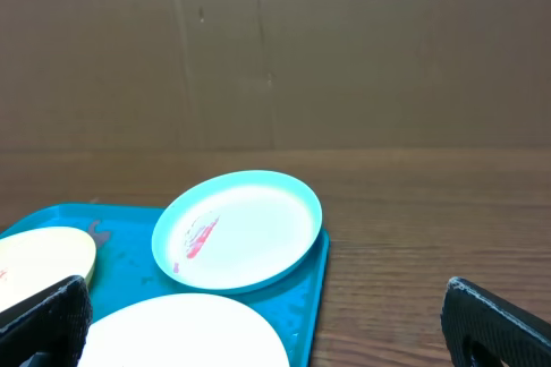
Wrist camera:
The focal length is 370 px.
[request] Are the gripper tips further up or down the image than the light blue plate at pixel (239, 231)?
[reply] down
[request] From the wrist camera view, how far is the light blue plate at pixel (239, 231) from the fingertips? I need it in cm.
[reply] 32.6 centimetres
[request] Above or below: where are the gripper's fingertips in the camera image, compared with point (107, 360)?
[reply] above
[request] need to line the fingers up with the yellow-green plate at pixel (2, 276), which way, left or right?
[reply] left
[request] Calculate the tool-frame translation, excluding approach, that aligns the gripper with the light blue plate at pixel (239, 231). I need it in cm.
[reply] left by 3.0 centimetres, down by 17.4 centimetres
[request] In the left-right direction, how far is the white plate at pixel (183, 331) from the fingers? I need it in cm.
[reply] left by 6.8 centimetres
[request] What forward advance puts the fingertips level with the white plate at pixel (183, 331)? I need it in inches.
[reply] 5.7 inches
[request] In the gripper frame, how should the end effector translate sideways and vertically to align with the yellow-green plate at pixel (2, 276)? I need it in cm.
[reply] left by 29.3 centimetres, down by 21.5 centimetres
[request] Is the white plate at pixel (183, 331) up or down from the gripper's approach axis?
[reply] down
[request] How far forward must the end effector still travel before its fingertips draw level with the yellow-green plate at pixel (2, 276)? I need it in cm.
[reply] 24.2 centimetres
